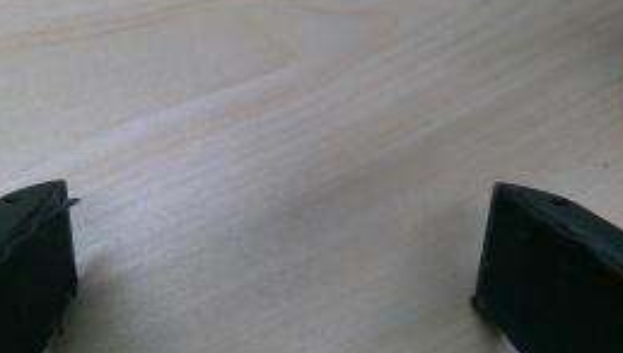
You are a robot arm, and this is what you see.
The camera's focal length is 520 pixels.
Are the camera and the point at [375, 327] more than 70 mm apart? Write 1 for yes and 0 for no. 1
Depth to the point at [78, 105], please. (in mm) From the lens, the point at [78, 105] is about 118 mm away.
What distance separates the point at [450, 206] from the camera? (in mm) The camera is separated from the point at [450, 206] by 119 mm.
Camera-to-point at [220, 315] range? (in mm) The point at [220, 315] sits 99 mm from the camera.
What's the straight distance from the point at [399, 136] over to the point at [375, 327]? (in mm) From the point at [399, 136] to the point at [375, 327] it is 46 mm.
